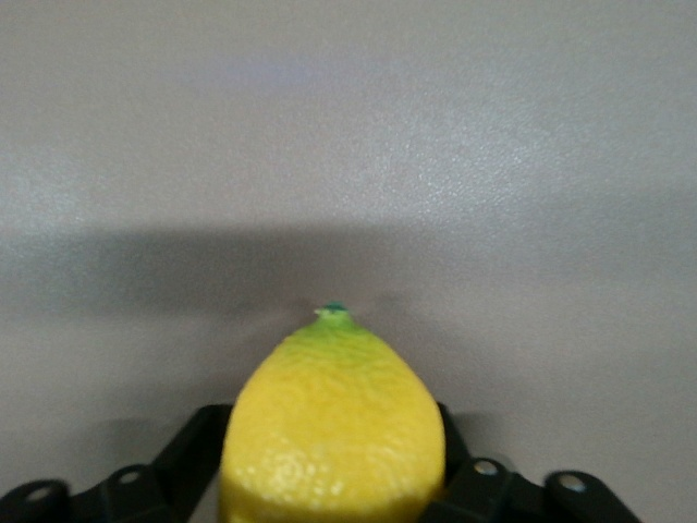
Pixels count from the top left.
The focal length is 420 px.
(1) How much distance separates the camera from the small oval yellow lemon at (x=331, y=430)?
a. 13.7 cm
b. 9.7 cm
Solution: b
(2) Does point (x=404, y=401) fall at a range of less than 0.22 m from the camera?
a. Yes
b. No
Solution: a
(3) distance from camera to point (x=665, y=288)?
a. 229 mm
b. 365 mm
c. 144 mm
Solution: c
